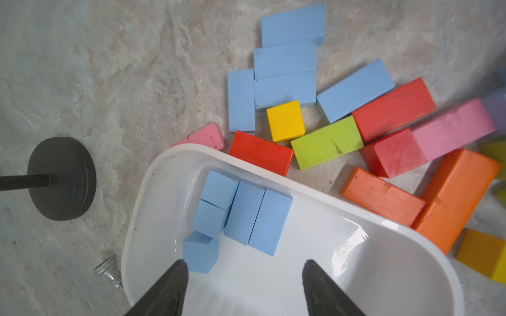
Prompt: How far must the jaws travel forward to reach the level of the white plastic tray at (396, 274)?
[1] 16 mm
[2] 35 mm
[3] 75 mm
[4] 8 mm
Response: 2

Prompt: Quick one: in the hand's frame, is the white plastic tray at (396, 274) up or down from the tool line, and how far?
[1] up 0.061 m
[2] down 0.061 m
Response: 2

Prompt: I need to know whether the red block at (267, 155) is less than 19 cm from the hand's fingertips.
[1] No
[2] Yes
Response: 2

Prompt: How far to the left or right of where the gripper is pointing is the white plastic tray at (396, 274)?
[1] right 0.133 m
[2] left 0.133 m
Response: 1

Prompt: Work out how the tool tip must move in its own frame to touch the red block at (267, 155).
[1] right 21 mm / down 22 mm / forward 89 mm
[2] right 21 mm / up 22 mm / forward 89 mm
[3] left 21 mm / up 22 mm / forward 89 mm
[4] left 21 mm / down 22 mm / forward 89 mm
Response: 2

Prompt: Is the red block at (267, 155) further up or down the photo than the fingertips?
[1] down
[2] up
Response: 2

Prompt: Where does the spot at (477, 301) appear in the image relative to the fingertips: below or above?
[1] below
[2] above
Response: 1

